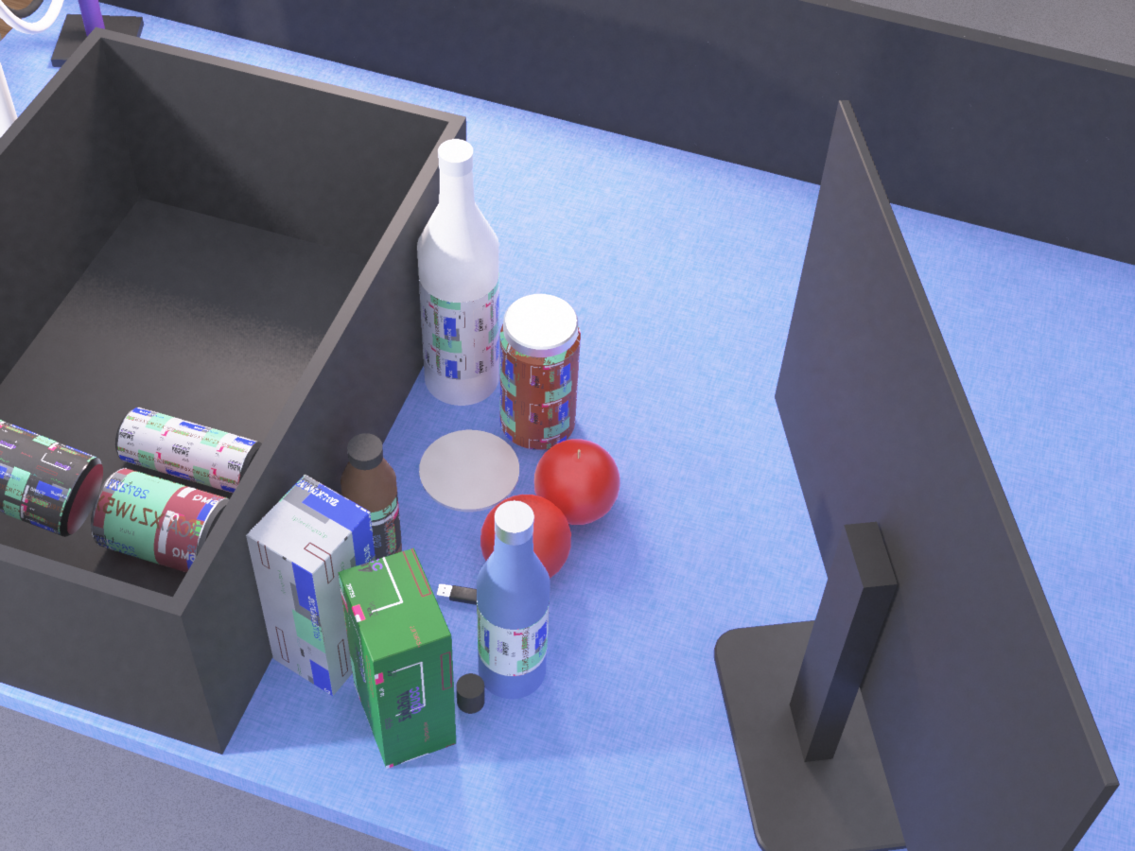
<question>Check whether the distance from the camera to the monitor at (901, 586) is below 200 centimeters.</question>
<answer>Yes.</answer>
<question>Please tell me the depth of the coaster at (469, 470) as seen from the camera.</question>
<answer>Approximately 149 centimeters.</answer>
<question>What's the depth of point (879, 734) in this frame?</question>
<answer>I'd say 117 centimeters.</answer>
<question>How far are the can at (184, 449) and the monitor at (901, 586) from each other?</question>
<answer>Approximately 69 centimeters.</answer>
<question>checking depth order, point (342, 181) or point (845, 797) nearer the camera?</question>
<answer>Point (845, 797) is nearer.</answer>
<question>What's the distance to the jar at (539, 371) from the camera position?</question>
<answer>I'd estimate 141 centimeters.</answer>
<question>Is the can at (184, 449) out past 200 centimeters from the camera?</question>
<answer>No.</answer>
